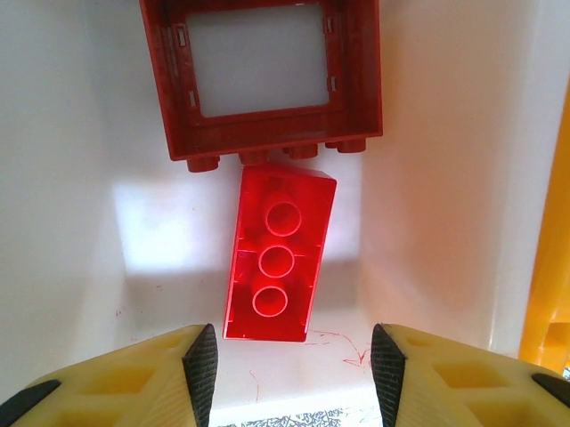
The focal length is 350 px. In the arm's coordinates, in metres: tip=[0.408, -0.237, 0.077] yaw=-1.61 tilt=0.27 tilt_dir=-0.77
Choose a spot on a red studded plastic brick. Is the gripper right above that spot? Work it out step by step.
Red studded plastic brick: pixel (286, 202)
Spot straight below the gripper: (277, 289)
Offset right in the image ≈ 0.004 m
Offset up in the image ≈ 0.031 m
Image right, in the arm's axes = (cos(yaw), sin(yaw)) = (cos(-1.61), sin(-1.61)) = (-0.039, -0.999)
Image up, in the arm's axes = (-sin(yaw), cos(yaw)) = (0.999, -0.039)
Move = offset right × image right + offset up × image up = 0.004 × (-0.039, -0.999) + 0.031 × (0.999, -0.039) = (0.031, -0.005) m
Goal = tip + move = (0.408, -0.237) + (0.031, -0.005) = (0.439, -0.242) m
Length of the move = √(0.031² + (-0.005)²) = 0.031 m
Lined up (within 0.02 m)? 0.031 ≥ 0.02, so no
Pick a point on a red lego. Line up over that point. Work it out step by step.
Red lego: pixel (341, 122)
Spot straight below the gripper: (277, 289)
Offset right in the image ≈ 0.027 m
Offset up in the image ≈ 0.057 m
Image right, in the arm's axes = (cos(yaw), sin(yaw)) = (cos(-1.61), sin(-1.61)) = (-0.039, -0.999)
Image up, in the arm's axes = (-sin(yaw), cos(yaw)) = (0.999, -0.039)
Move = offset right × image right + offset up × image up = 0.027 × (-0.039, -0.999) + 0.057 × (0.999, -0.039) = (0.056, -0.029) m
Goal = tip + move = (0.408, -0.237) + (0.056, -0.029) = (0.464, -0.266) m
Length of the move = √(0.056² + (-0.029)²) = 0.063 m
Lined up to begin with (within 0.02 m)? 0.063 ≥ 0.02, so no
